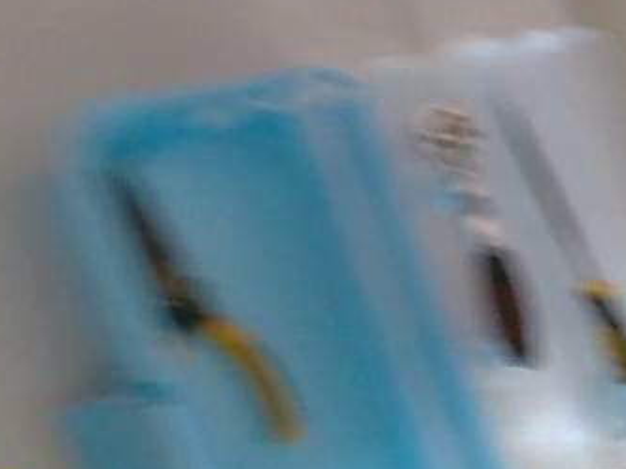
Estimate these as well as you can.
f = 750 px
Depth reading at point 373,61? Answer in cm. That's 49.2 cm.
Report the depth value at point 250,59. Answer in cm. Depth: 43.4 cm.
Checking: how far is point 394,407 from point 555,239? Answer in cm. 13.6 cm
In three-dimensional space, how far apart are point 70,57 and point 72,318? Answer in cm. It's about 12.6 cm.
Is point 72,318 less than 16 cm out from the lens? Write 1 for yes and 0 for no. 0
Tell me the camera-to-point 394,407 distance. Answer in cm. About 43.1 cm.
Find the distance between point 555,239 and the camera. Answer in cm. I'd estimate 38.7 cm.
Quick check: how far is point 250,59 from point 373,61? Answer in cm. About 9.6 cm, straight-line.
